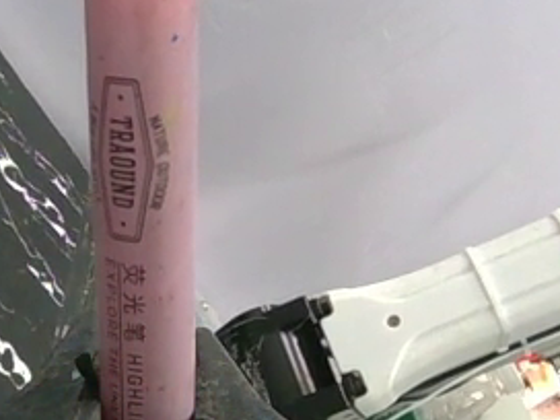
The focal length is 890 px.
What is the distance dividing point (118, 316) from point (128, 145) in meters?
0.02

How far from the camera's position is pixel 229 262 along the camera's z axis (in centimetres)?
81.8

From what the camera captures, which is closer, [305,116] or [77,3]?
[77,3]

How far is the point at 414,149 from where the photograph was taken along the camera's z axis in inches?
30.65

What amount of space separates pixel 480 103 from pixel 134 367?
70.0cm

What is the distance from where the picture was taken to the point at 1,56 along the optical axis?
2.138 ft

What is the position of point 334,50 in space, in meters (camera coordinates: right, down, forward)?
(0.041, -0.127, 0.727)

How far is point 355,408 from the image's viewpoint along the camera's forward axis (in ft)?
1.58

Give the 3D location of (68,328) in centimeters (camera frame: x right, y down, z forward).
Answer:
(-13.3, 7.4, 54.5)

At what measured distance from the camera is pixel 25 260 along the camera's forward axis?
0.53m

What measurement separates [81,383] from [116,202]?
0.105ft

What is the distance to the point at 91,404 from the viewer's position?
10.2cm

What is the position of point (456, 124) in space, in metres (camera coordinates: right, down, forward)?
(0.144, -0.071, 0.770)

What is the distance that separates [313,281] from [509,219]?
181mm

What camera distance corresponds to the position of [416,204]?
806 millimetres

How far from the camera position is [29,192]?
585mm

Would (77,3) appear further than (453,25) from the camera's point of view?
No

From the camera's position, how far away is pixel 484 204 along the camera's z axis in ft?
2.66

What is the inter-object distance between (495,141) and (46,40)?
0.38 meters

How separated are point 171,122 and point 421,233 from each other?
0.75 m
